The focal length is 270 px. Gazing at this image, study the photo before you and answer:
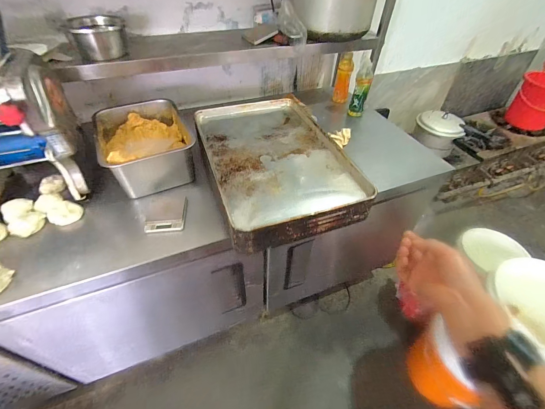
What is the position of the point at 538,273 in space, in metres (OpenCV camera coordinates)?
(0.859, 0.223, 0.864)

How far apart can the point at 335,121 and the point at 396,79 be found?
62.7 centimetres

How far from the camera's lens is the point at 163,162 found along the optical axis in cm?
78.6

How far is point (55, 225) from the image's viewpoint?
0.753 metres

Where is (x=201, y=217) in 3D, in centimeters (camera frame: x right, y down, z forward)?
(-23.8, 4.4, 89.3)

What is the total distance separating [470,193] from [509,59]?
0.934 m

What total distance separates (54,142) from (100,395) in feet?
3.418

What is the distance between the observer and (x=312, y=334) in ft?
4.482

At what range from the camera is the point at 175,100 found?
4.175ft

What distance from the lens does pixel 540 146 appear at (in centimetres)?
176.6

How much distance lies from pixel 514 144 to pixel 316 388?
1.995 metres

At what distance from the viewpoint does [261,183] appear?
2.500 feet

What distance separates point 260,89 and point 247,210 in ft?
2.916

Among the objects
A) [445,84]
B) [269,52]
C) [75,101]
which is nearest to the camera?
[75,101]

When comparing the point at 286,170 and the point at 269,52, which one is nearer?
the point at 286,170

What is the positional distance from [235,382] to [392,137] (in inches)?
51.16

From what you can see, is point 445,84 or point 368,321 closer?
point 368,321

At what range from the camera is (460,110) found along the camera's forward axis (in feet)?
6.951

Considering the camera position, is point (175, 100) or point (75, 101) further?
point (175, 100)

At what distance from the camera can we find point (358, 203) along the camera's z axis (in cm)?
70.4

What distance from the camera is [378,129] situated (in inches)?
46.42

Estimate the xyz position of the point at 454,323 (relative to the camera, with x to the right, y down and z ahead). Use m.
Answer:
(0.230, 0.151, 0.339)

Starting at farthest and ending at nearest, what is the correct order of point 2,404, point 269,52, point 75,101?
point 269,52 → point 75,101 → point 2,404
